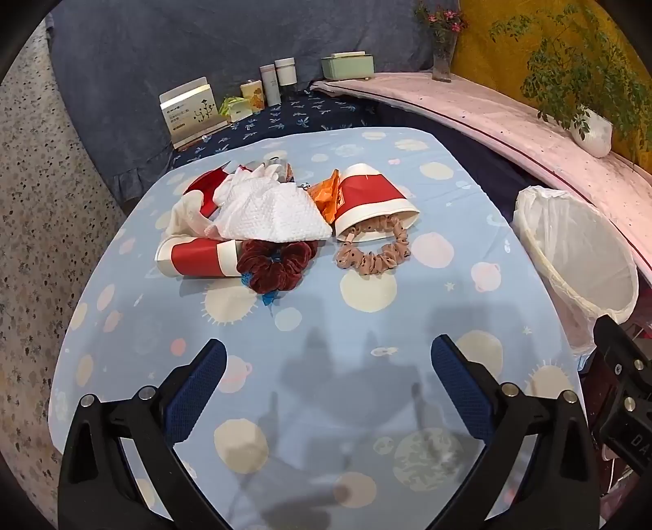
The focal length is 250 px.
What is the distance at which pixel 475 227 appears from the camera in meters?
0.259

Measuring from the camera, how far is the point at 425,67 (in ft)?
3.163

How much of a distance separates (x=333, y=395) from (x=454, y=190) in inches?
11.86

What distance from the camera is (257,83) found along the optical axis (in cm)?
76.8

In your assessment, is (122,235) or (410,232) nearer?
(410,232)

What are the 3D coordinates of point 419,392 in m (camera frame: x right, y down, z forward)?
(0.069, 0.095, 0.161)

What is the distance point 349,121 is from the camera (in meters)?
0.761

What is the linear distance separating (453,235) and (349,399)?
20.2 cm

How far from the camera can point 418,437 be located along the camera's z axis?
0.138 meters

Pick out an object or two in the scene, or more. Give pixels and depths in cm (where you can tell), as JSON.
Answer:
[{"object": "table", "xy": [407, 326], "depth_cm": 19.8}, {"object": "orange wrapper", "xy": [328, 195], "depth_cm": 25.5}, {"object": "white textured paper towel", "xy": [268, 212], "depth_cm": 23.5}, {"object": "dark red velvet scrunchie", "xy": [275, 267], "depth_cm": 22.4}, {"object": "tan dotted scrunchie", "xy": [373, 251]}, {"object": "red-and-white paper cup", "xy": [200, 256], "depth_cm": 21.7}]

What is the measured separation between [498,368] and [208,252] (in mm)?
277

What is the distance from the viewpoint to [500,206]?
1.948 feet

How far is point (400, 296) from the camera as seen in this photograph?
217 mm

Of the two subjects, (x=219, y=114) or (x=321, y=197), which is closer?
(x=321, y=197)

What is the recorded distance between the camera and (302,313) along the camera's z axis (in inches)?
8.62

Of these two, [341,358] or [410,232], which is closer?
[341,358]

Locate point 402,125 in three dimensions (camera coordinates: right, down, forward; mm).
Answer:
(268, -494, 765)

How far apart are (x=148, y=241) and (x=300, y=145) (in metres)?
0.332
